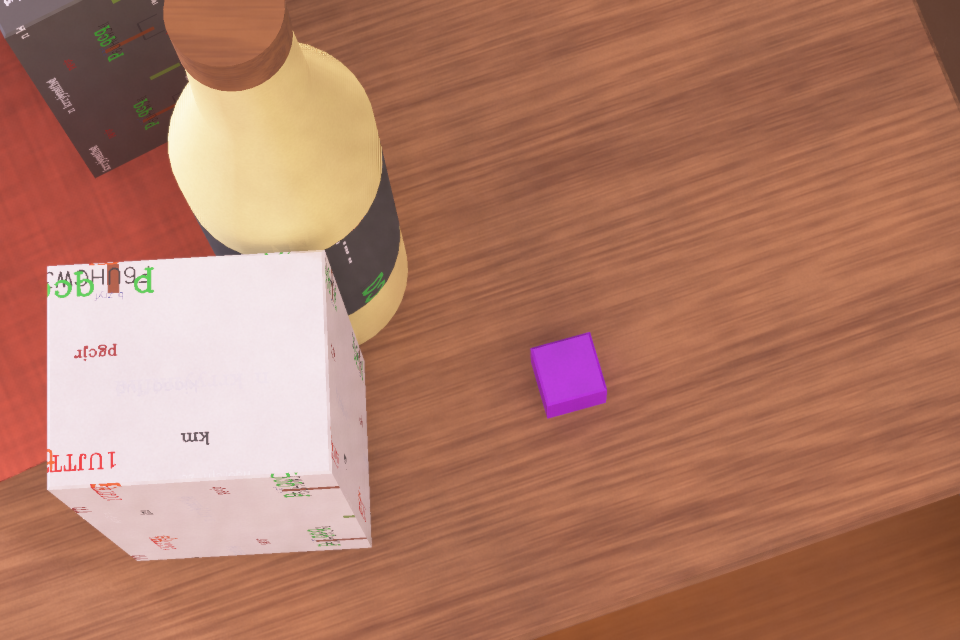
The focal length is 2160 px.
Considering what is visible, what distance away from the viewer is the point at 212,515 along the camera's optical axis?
2.138ft

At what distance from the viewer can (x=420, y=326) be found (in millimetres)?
748

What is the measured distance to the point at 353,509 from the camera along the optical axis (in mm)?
662

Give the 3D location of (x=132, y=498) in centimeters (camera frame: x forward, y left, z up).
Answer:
(61.8, 10.0, -5.1)

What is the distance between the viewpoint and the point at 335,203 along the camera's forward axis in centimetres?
61.0

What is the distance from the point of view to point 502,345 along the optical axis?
745 mm

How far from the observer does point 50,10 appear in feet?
2.098

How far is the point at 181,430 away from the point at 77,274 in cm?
5.5

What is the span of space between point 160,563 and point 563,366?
0.152 metres

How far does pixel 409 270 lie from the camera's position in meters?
0.753

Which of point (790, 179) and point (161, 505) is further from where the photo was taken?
point (790, 179)

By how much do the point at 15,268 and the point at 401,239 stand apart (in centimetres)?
14.1

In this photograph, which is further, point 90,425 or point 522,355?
point 522,355

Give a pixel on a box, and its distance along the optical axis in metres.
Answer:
[208, 405], 0.603 metres

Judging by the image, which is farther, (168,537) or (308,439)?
(168,537)

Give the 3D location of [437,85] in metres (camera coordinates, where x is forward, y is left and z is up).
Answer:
(0.771, 0.015, 0.084)

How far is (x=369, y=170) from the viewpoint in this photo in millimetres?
616

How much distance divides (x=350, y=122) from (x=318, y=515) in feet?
0.426
